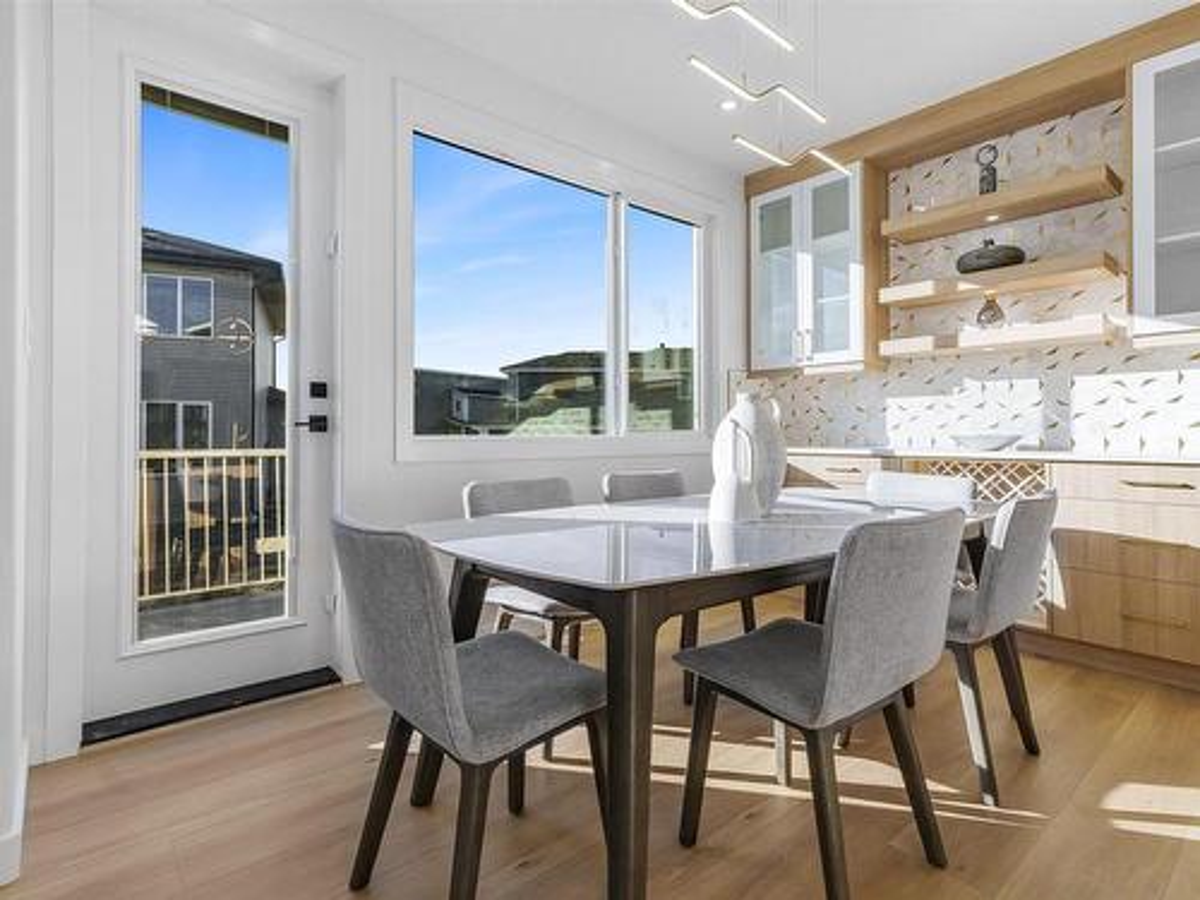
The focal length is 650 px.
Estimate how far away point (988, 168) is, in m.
3.31
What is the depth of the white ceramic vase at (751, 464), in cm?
181.8
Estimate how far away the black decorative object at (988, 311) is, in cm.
339.1
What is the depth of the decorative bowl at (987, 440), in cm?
320.4
